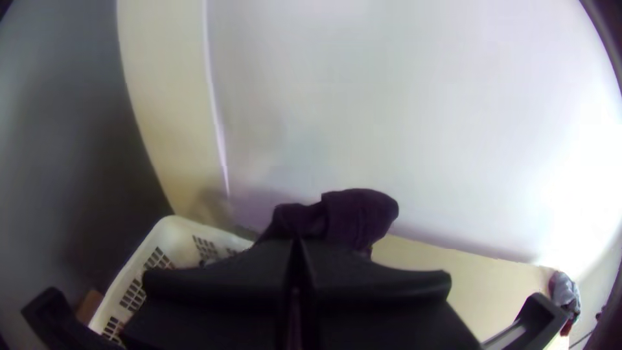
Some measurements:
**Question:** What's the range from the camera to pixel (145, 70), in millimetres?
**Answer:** About 675 millimetres.

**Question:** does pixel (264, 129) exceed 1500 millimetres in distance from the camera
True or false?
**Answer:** False

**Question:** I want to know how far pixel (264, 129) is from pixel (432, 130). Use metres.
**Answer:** Straight line: 0.465 metres.

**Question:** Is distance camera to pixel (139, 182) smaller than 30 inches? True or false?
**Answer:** False

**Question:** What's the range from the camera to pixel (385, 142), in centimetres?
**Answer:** 53.0 centimetres from the camera.

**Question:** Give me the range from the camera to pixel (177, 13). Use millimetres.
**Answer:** Close to 490 millimetres.

